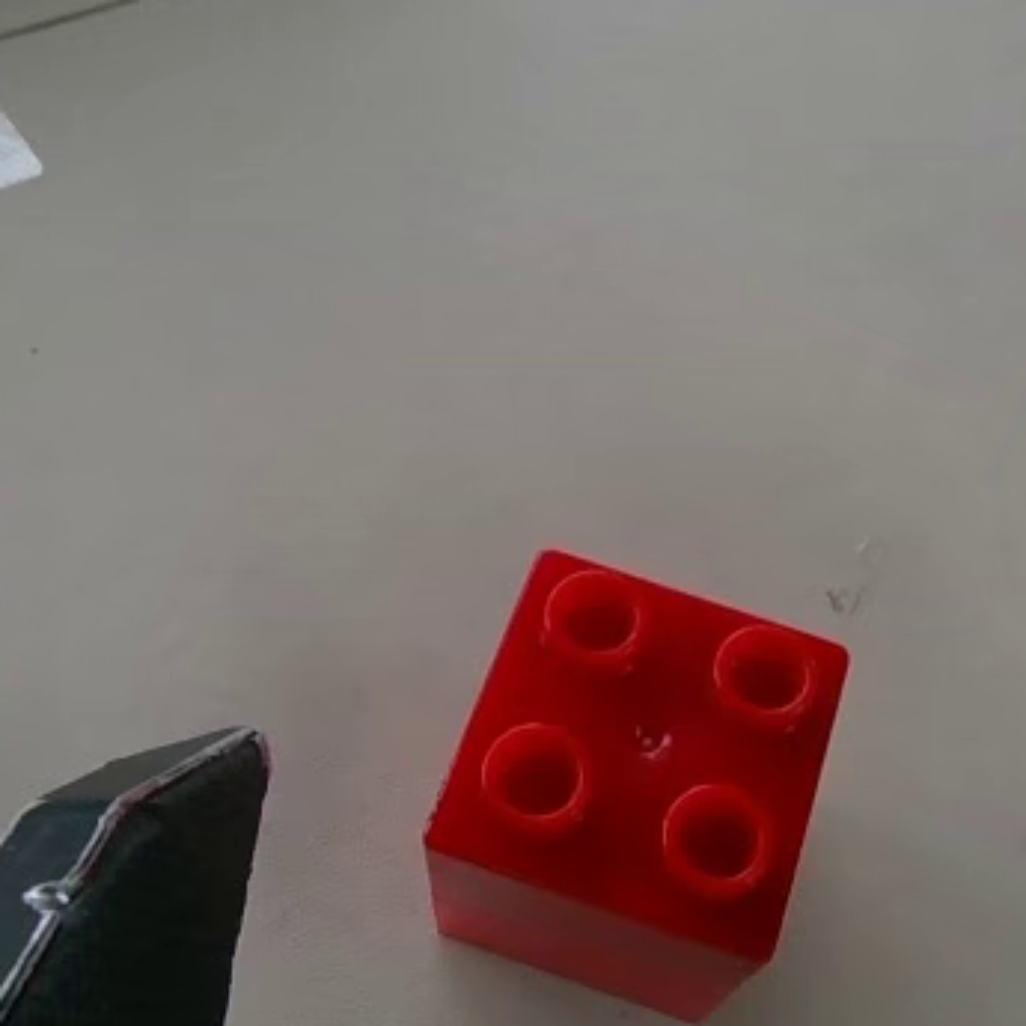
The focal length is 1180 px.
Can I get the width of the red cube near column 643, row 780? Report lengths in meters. 0.031
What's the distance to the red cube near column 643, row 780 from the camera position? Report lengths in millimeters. 100
